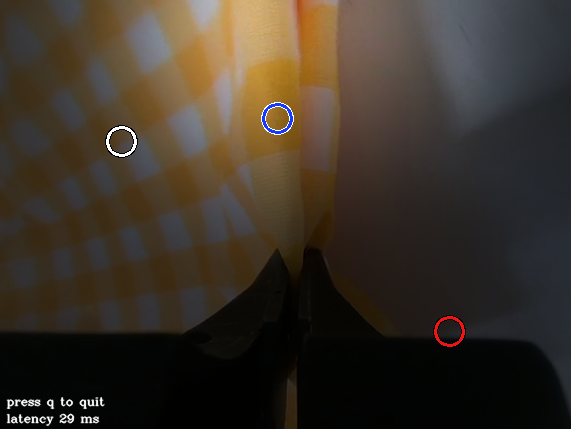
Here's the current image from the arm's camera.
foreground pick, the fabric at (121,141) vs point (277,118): point (277,118)
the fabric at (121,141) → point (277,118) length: 12.9 centimeters
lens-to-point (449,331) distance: 20.6 centimeters
